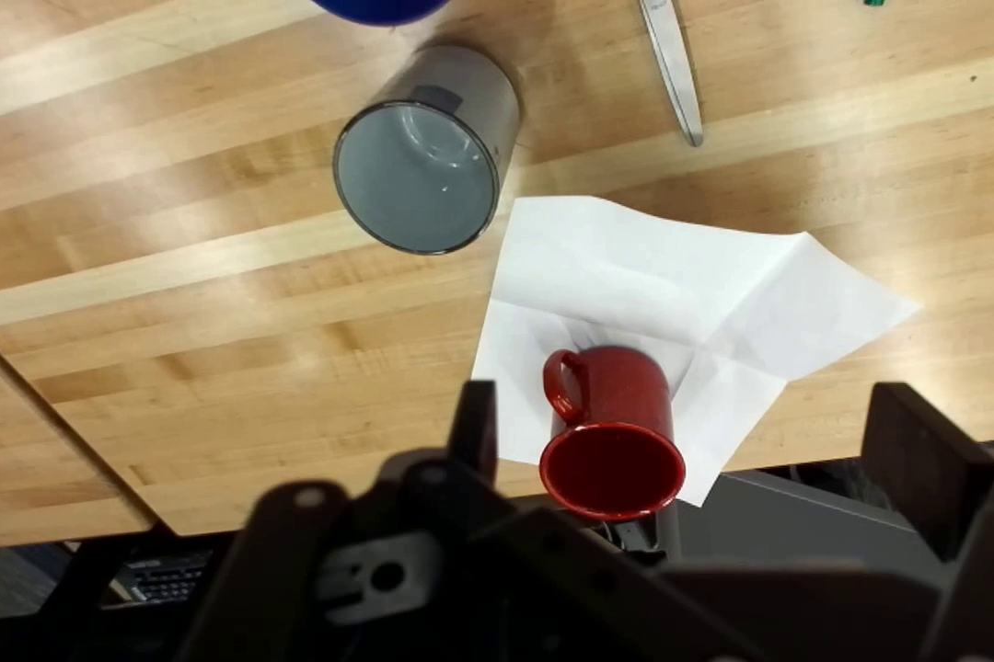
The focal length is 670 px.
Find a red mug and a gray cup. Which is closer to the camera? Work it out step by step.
Red mug: at (613, 462), depth ≈ 46.6 cm
Gray cup: at (424, 145), depth ≈ 28.9 cm
Depths: 28.9 < 46.6
Closer to the camera: gray cup
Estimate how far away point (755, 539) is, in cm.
142.3
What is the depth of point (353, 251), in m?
0.443
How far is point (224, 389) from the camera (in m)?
0.537
